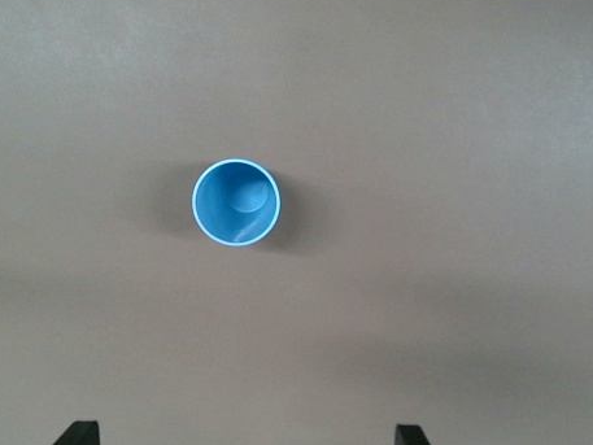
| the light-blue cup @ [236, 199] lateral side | left |
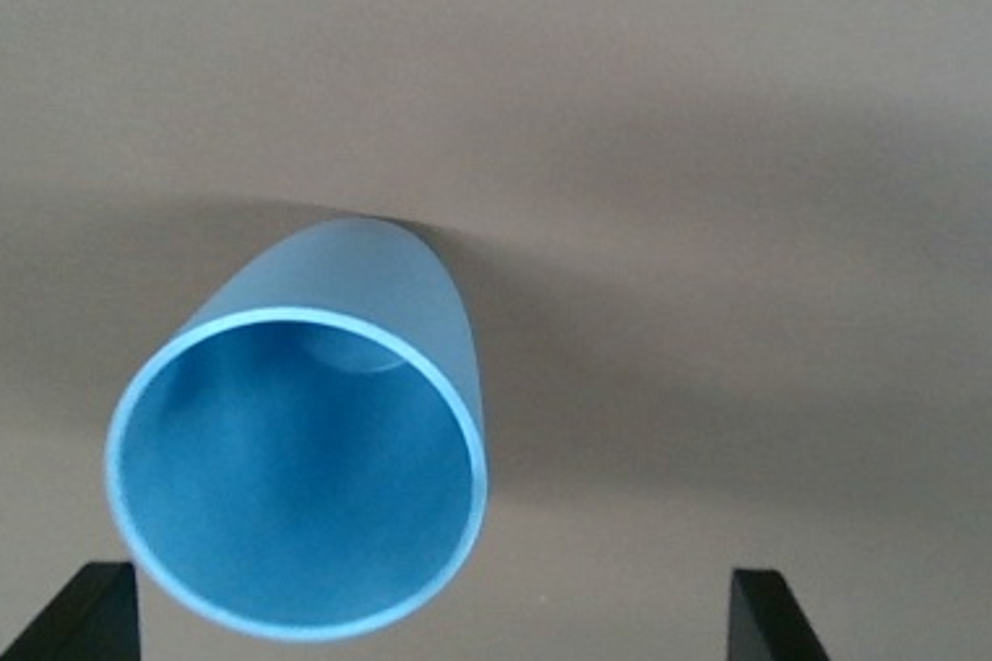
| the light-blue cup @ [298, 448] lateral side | left |
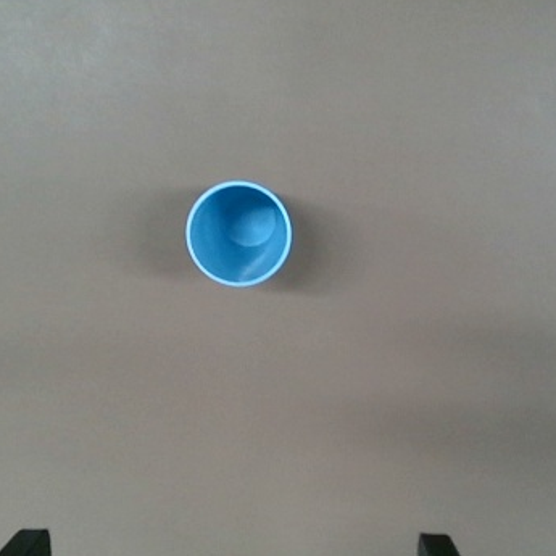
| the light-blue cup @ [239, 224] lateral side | left |
